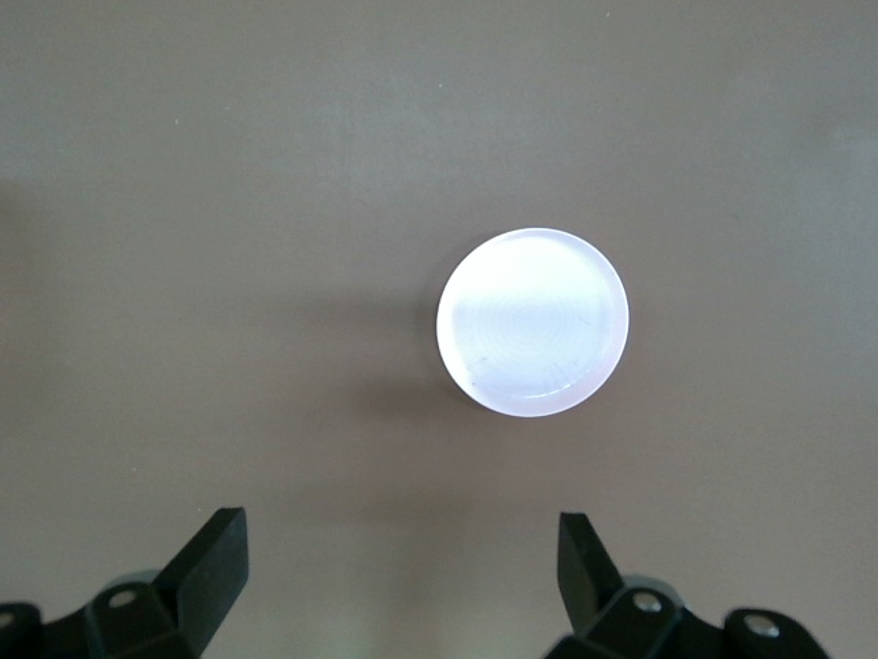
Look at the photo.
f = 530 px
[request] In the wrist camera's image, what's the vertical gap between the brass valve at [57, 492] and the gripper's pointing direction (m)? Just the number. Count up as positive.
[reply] brass valve not visible
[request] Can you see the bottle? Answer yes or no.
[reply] no
